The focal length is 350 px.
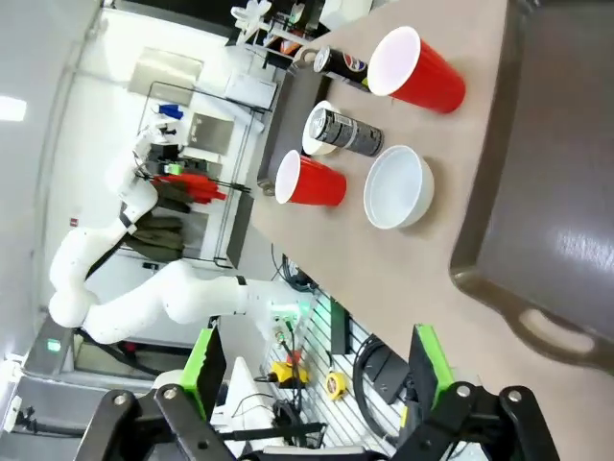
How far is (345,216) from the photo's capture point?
0.619 meters

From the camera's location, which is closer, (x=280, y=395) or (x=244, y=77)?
(x=280, y=395)

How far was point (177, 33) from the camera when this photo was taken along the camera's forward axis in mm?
3846

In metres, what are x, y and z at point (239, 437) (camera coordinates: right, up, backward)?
(-0.141, -0.387, -0.593)

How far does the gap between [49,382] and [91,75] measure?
3.712 m

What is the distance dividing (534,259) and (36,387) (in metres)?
4.125

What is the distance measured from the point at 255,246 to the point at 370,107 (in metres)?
3.575

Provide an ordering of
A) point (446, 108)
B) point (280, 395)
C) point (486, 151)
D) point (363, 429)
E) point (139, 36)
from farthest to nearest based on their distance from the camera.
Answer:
point (139, 36) → point (280, 395) → point (363, 429) → point (446, 108) → point (486, 151)

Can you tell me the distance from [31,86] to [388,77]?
155.73 inches

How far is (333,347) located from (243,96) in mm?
4117

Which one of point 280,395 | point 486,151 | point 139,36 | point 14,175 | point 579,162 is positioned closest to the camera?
point 579,162

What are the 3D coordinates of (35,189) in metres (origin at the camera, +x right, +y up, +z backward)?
(-3.321, 0.583, -3.236)

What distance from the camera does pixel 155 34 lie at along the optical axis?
3.730m

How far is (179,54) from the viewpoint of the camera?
3.923 meters

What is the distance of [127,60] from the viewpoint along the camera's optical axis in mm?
3667

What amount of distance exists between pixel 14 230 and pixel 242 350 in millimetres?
3023

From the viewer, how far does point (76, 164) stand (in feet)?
12.117

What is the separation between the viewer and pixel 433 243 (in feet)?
1.390

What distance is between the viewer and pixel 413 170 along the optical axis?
45.9cm

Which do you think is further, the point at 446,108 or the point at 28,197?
the point at 28,197

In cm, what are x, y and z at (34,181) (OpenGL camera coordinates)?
(-329.4, 67.6, -316.2)

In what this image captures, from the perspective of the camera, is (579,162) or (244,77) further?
(244,77)

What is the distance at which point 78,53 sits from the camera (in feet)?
10.722
